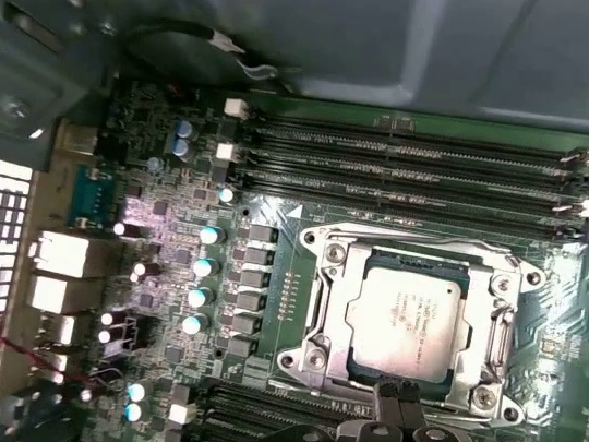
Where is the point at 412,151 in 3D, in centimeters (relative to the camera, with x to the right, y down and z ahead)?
(5.1, -3.0, 18.9)

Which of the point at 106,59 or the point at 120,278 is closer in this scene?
the point at 106,59

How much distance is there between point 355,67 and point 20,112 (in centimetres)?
12.4

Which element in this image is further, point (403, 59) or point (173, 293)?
point (173, 293)

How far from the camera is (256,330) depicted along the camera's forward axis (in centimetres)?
19.3

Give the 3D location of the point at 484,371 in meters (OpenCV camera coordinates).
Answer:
(0.076, 0.060, 0.170)

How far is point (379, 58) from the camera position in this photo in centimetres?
15.8

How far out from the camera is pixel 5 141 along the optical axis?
0.540ft

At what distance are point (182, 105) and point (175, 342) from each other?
11.5 cm

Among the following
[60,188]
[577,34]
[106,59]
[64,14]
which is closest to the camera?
[577,34]

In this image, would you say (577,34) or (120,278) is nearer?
(577,34)

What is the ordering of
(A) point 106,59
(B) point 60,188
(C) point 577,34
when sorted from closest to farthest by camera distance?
1. (C) point 577,34
2. (A) point 106,59
3. (B) point 60,188

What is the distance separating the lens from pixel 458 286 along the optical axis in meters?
0.174

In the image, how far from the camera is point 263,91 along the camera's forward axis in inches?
8.08

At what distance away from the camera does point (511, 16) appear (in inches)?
4.51

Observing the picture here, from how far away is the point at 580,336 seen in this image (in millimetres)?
170

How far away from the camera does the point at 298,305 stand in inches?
7.61

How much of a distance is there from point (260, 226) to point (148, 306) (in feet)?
0.227

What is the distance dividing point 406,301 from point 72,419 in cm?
17.2

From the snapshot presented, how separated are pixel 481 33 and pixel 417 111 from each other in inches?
2.65

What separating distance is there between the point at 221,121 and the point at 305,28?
7.4 centimetres

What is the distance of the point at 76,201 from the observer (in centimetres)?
20.6

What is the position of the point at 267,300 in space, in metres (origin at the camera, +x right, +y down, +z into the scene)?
(-0.012, 0.036, 0.196)
